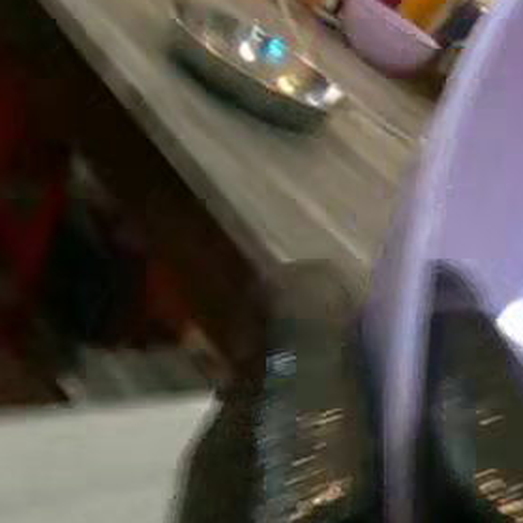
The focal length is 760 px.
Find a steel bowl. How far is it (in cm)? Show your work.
Position in the image: (248, 64)
Edges: (173, 20), (330, 111)
Apparent span = sqrt((330 - 173)**2 + (111 - 20)**2) = 181 px
Physical span ~ 13.1 cm
Distance from the camera = focal length * physical span / apparent span = 760 * 13.1 / 181 = 55.0 cm
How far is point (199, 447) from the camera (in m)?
0.07
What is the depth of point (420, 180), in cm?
7.1
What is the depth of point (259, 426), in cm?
6.2
